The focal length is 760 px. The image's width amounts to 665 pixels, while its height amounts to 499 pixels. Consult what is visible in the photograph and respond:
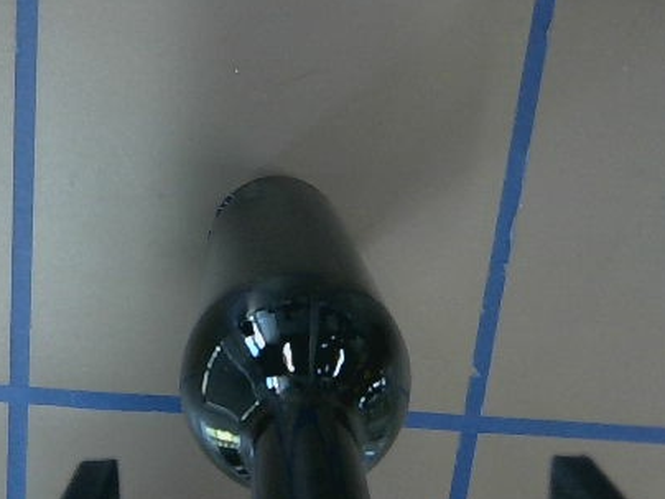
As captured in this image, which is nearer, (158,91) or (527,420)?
(158,91)

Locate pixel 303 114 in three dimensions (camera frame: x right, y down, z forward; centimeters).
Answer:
(-1.4, -6.6, 36.6)

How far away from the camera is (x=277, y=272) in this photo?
9.07 inches

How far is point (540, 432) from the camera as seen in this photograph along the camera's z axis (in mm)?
430

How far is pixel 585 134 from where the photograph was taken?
1.260 feet

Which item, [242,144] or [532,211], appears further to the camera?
[532,211]

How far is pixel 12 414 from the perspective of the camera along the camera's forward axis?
0.396 m

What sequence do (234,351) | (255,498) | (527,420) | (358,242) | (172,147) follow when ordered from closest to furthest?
(255,498), (234,351), (172,147), (358,242), (527,420)

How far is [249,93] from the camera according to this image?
361mm

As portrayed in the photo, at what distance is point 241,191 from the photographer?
1.187ft

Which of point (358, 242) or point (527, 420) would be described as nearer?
point (358, 242)

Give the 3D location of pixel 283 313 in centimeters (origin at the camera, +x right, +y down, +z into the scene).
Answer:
(-1.4, 1.8, 22.1)

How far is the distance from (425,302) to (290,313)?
0.624 ft

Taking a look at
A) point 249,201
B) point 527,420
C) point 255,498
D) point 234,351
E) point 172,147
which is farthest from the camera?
point 527,420

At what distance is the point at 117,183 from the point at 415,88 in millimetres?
153

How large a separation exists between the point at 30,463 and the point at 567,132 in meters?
0.328

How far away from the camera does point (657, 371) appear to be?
427 mm

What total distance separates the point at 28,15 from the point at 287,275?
0.205 meters

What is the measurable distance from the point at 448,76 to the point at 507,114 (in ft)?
0.116

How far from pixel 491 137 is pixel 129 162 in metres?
0.178

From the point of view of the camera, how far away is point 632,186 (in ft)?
1.295

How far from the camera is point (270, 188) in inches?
13.70

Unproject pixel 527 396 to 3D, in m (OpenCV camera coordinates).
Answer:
(0.104, 0.078, 0.423)
